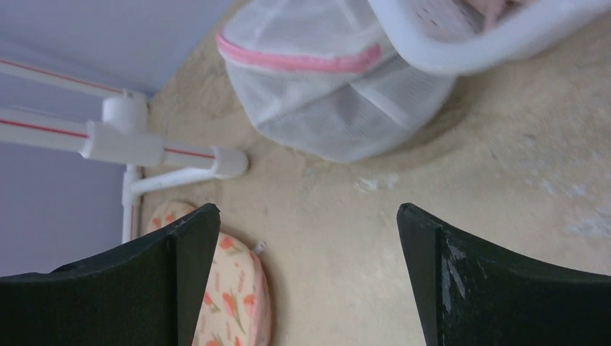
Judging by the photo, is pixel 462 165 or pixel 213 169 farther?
pixel 213 169

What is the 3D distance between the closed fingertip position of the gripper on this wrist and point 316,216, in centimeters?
16.6

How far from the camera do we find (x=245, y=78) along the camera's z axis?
0.211 m

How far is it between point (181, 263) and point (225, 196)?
12.96 inches

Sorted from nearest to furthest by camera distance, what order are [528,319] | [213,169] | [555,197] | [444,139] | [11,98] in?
1. [528,319]
2. [555,197]
3. [444,139]
4. [213,169]
5. [11,98]

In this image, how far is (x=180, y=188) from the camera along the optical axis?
52.0cm

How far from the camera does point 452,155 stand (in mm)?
230

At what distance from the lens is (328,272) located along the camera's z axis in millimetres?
298

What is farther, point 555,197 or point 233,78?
point 233,78

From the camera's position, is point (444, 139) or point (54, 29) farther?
point (54, 29)

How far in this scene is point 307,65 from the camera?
0.187 metres

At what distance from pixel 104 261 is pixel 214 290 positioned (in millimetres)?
312

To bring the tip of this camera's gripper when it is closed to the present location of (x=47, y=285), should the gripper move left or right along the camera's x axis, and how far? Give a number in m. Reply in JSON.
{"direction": "left", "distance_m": 0.044}

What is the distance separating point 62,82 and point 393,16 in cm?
64.3

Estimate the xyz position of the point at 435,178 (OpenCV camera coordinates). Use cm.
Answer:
(9.4, 0.0, 23.8)

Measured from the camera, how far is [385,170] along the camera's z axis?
266 millimetres

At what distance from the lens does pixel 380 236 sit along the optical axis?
0.264 meters

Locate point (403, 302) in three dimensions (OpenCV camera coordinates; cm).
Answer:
(7.2, 9.7, 24.4)

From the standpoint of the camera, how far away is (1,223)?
0.577 metres

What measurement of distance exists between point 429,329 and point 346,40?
0.511 feet

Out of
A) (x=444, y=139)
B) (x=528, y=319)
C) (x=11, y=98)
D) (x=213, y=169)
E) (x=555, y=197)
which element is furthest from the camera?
(x=11, y=98)

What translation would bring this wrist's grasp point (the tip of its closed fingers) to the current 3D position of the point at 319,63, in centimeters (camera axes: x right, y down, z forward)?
(0.6, -8.4, 3.6)

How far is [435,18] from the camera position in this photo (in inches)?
6.04

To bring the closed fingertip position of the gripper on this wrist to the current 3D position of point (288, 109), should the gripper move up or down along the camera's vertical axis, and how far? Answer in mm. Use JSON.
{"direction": "up", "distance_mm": 61}

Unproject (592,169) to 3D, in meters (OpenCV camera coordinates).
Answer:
(0.161, -0.005, 0.177)

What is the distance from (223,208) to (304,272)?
168 mm

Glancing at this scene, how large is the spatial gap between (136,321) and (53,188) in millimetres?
759
